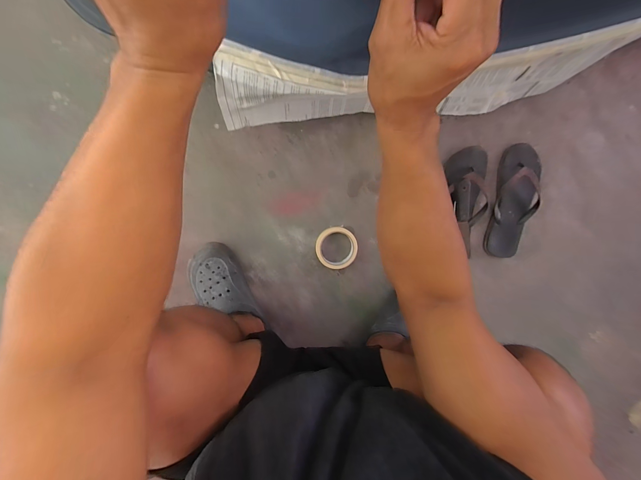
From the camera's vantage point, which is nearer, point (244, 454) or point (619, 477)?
point (244, 454)

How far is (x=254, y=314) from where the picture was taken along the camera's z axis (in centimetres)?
60.4

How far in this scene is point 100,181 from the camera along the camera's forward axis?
0.167 m

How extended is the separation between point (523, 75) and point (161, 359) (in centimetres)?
74.6

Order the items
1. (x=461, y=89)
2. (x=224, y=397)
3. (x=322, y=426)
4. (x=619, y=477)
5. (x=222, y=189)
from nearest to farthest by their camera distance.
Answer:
1. (x=322, y=426)
2. (x=224, y=397)
3. (x=461, y=89)
4. (x=222, y=189)
5. (x=619, y=477)

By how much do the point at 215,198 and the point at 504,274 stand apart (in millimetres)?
737

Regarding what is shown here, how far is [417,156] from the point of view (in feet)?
0.840

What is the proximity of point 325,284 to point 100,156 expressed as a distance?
1.808 feet

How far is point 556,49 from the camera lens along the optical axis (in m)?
0.460

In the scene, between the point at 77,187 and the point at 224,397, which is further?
the point at 224,397

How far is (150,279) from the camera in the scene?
0.201m

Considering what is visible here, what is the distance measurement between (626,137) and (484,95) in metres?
0.507

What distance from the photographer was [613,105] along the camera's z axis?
2.274 feet

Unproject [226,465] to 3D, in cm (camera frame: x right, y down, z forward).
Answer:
(-8.0, 19.3, 23.4)

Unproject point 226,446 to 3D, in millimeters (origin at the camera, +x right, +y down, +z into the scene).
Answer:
(-88, 192, 255)

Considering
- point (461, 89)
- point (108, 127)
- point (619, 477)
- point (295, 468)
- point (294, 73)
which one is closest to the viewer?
point (108, 127)

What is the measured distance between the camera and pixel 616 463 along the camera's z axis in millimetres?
986

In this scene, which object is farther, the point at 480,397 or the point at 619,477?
the point at 619,477

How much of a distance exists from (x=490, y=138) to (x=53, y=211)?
2.557ft

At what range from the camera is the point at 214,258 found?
578mm

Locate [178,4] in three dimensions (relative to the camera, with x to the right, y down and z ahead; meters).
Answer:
(-0.073, -0.122, 0.141)

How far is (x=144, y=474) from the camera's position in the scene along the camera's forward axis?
0.598 feet

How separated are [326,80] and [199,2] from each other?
0.302m
